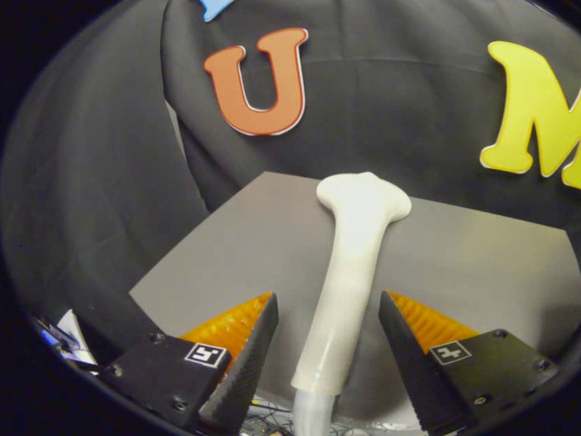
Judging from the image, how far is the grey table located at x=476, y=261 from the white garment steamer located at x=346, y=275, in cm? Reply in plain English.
In the real scene, the grey table located at x=476, y=261 and the white garment steamer located at x=346, y=275 are separated by 11.7 cm, point to point.

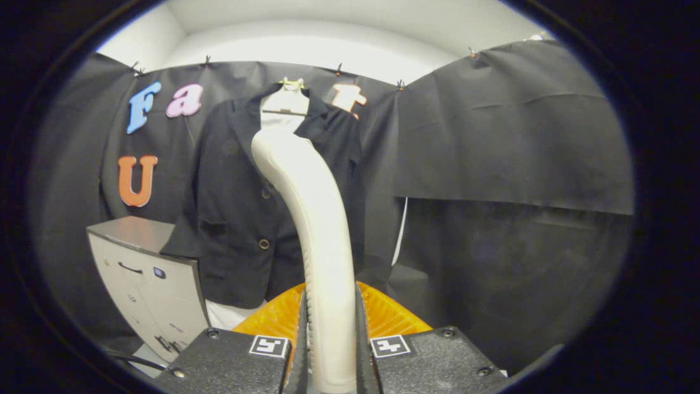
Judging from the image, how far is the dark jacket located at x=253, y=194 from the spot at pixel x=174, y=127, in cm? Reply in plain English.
In the real scene, the dark jacket located at x=253, y=194 and the spot at pixel x=174, y=127 are separated by 78.7 cm, point to point.

